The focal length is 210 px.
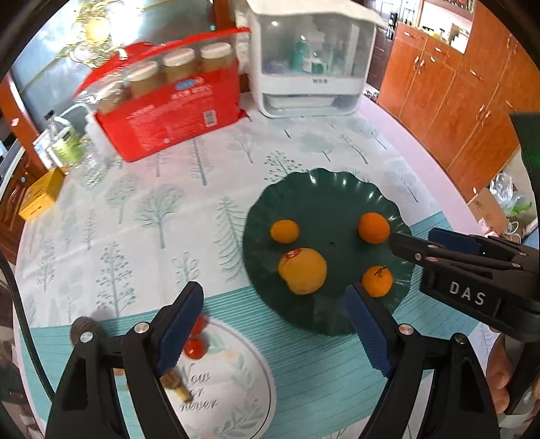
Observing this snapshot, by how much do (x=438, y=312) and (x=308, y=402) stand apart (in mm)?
229

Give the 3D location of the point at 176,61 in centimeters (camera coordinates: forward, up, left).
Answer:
(26.1, 26.8, 15.7)

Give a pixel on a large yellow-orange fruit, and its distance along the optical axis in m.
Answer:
(302, 270), 0.220 m

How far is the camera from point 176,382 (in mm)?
179

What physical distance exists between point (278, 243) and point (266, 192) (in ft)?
0.249

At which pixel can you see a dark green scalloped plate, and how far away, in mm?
(318,198), 316 mm

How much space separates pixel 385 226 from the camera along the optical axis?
10.24 inches

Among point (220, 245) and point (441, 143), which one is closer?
point (220, 245)

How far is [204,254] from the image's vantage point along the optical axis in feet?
0.927

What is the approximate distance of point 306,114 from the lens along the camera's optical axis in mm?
450

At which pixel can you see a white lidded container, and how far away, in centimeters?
(308, 63), 34.0 centimeters

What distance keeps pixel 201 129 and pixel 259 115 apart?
13.8cm

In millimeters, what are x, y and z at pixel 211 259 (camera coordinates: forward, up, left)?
(278, -54, 79)

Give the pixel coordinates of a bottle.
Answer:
(63, 139)

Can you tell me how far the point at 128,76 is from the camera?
0.785 feet

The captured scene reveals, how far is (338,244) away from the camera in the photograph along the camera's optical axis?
28.0 cm

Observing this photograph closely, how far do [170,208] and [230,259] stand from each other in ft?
0.452

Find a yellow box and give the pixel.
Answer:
[42,195]

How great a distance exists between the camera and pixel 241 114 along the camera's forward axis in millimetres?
447

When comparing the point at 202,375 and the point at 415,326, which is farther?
the point at 415,326

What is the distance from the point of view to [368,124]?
45.0cm

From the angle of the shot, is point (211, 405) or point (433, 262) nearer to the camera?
point (433, 262)
